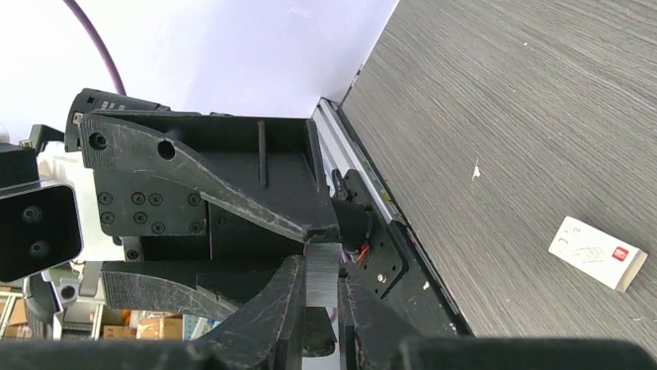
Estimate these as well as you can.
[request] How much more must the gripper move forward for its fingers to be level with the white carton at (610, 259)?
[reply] Around 75 mm.
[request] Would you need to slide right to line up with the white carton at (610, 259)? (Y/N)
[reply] Y.
